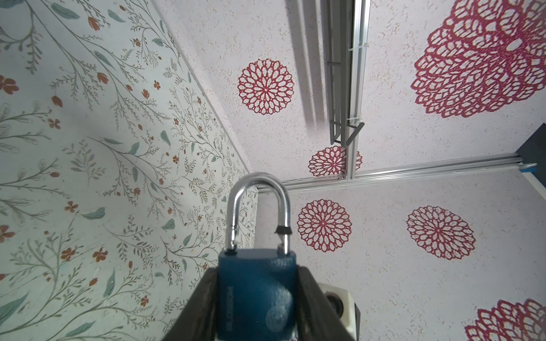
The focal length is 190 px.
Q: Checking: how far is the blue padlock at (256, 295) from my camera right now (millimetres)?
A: The depth is 85 millimetres.
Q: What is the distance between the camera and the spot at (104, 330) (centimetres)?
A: The depth is 24.3 centimetres.
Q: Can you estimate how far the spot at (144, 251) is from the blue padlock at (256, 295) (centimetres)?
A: The distance is about 29.8 centimetres.
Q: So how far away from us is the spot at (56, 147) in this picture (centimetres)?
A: Looks like 22.1 centimetres.
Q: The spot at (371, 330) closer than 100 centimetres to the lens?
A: Yes
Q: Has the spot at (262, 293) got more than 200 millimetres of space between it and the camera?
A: No
